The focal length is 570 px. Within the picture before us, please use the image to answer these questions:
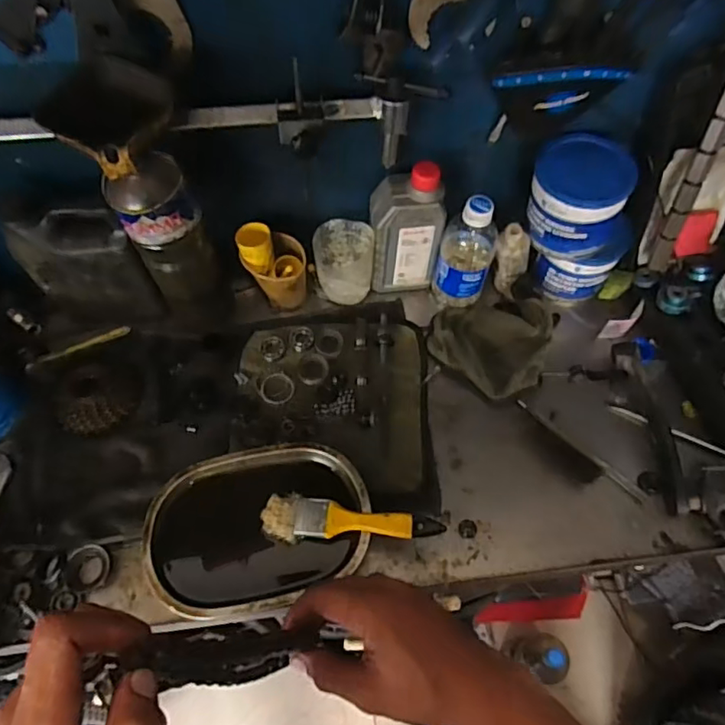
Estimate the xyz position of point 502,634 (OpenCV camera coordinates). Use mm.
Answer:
(322, 627, 1318)

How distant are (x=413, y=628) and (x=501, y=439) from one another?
32.0 cm

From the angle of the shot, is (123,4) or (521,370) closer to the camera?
(123,4)

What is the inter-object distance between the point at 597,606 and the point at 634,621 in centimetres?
8.9

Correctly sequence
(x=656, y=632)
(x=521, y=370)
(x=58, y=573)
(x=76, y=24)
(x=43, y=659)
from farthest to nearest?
1. (x=656, y=632)
2. (x=521, y=370)
3. (x=58, y=573)
4. (x=76, y=24)
5. (x=43, y=659)

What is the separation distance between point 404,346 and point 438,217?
0.158m

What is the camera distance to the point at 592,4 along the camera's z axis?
1.498 ft

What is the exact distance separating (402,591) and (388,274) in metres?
0.416

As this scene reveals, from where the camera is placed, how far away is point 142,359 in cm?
69.7

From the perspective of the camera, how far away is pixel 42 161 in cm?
57.1

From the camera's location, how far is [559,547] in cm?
58.5

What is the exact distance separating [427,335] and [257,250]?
9.12 inches

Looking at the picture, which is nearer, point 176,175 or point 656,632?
point 176,175

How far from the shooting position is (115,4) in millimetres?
447

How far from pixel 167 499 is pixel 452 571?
0.976 feet

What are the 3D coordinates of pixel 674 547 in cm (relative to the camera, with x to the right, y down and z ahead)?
(31.9, 19.0, 58.6)

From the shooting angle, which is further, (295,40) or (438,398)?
(438,398)

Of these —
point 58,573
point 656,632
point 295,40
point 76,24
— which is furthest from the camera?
point 656,632

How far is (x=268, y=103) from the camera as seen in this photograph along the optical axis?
542 mm

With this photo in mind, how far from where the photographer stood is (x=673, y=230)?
64.7cm

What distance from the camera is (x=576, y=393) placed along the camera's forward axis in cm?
67.8

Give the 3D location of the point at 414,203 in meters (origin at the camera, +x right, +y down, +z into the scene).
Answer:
(0.057, -0.175, 0.627)

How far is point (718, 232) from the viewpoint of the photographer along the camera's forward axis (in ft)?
2.309
